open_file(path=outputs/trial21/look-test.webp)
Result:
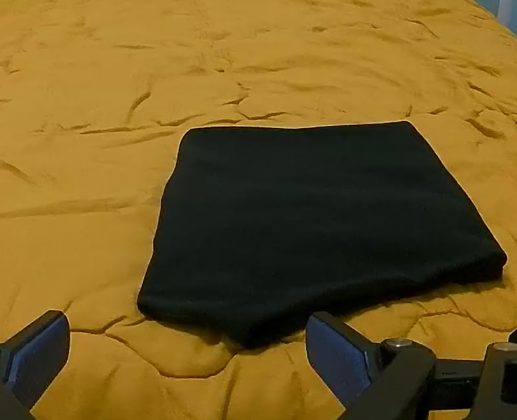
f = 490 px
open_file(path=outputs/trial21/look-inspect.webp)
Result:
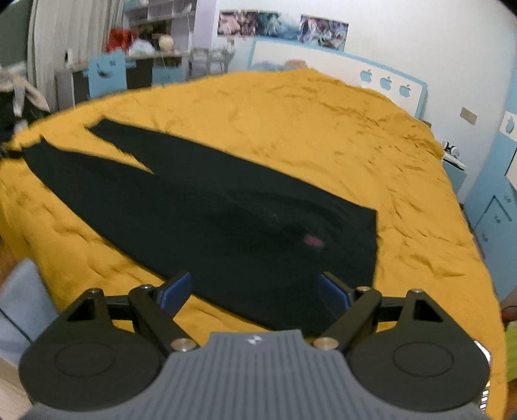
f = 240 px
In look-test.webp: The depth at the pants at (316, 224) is 13.1 inches.
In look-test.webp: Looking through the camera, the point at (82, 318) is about 10.0 inches away.
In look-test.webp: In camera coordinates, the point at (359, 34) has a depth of 31.7 inches.
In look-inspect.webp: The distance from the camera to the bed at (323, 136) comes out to 33.3 inches.
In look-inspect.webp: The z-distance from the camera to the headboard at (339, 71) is 63.6 inches.
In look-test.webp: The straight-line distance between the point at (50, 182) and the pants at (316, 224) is 9.0 inches.
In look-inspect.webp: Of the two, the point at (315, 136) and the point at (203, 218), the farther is the point at (315, 136).
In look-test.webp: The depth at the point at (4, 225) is 12.9 inches.
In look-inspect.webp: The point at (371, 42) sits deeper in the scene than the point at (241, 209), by 40.3 inches.
